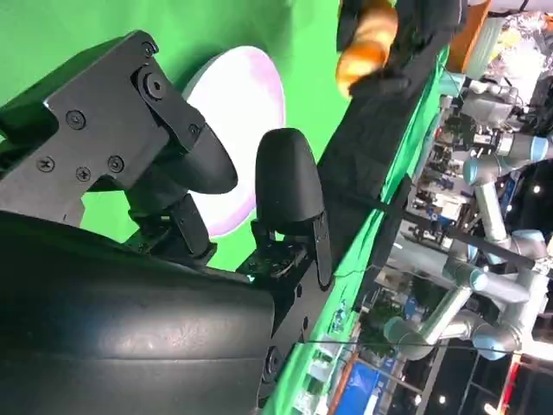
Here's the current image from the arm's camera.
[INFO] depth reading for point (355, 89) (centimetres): 29.3
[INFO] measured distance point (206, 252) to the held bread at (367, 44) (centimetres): 23.4
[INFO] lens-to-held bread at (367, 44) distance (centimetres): 28.2
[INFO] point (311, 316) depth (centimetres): 10.6
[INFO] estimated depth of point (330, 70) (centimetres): 52.3
